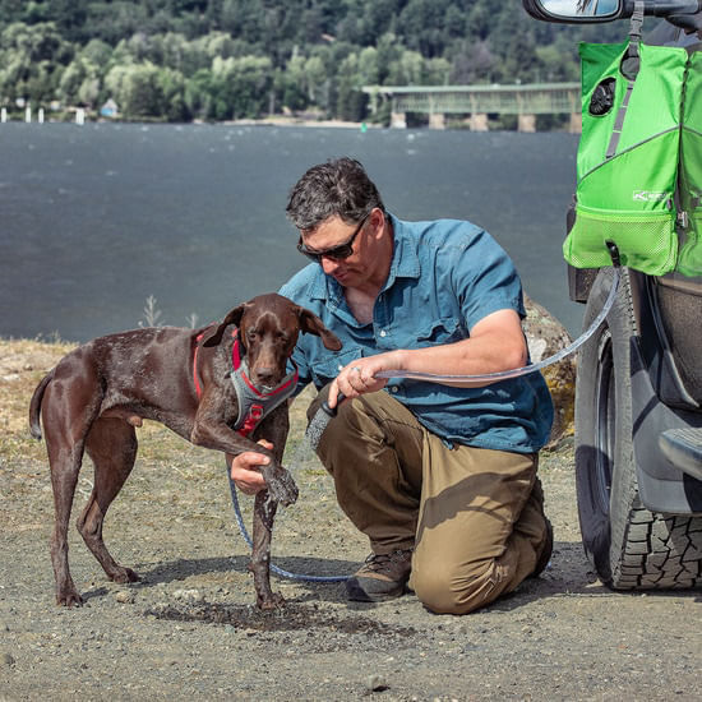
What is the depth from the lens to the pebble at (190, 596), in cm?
546.9
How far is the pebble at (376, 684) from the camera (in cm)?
409.8
